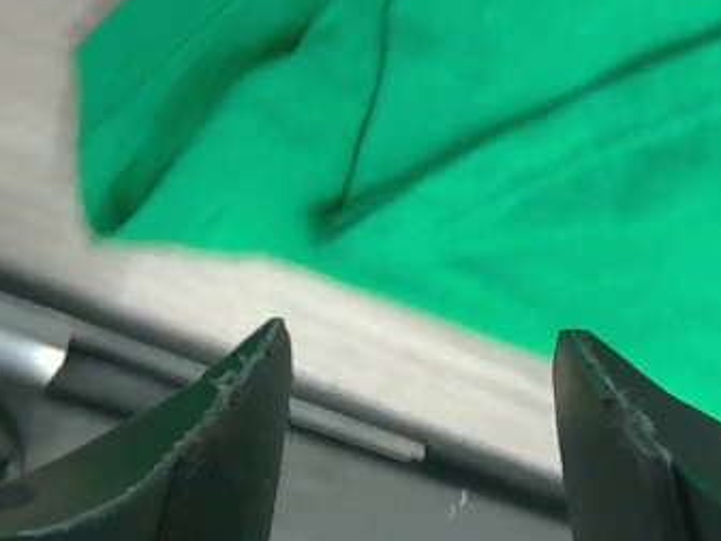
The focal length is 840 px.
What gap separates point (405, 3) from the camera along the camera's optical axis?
0.229 meters

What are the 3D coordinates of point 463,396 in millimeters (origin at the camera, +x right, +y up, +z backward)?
(37, -45, -297)

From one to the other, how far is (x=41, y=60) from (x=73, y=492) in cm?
16.8

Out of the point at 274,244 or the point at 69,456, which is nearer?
the point at 69,456

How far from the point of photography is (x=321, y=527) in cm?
31.0

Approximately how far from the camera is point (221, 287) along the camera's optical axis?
0.260 metres

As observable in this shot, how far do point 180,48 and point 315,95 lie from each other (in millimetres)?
37

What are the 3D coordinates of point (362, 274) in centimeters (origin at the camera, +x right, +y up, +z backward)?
(0.1, -0.1, -26.6)

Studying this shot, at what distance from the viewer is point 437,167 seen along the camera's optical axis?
9.90 inches

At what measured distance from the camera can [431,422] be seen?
0.299m

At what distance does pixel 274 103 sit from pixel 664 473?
0.164m

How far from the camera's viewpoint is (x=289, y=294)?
265 mm

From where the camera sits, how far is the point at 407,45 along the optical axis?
23.4 cm

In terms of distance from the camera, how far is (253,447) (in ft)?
0.403

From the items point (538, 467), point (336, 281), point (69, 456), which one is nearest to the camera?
point (69, 456)

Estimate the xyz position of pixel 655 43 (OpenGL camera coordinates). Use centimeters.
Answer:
(9.1, 7.0, -24.8)

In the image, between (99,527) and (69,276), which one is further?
(69,276)

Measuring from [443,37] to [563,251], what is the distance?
0.278 ft

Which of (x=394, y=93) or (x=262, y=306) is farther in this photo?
(x=262, y=306)

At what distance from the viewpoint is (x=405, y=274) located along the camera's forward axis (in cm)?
26.9

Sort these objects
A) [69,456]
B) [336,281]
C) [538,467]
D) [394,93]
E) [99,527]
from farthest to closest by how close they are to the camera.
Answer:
[538,467] > [336,281] > [394,93] > [69,456] > [99,527]

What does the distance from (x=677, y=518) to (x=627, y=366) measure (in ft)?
0.138

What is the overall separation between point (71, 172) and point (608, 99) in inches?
6.21
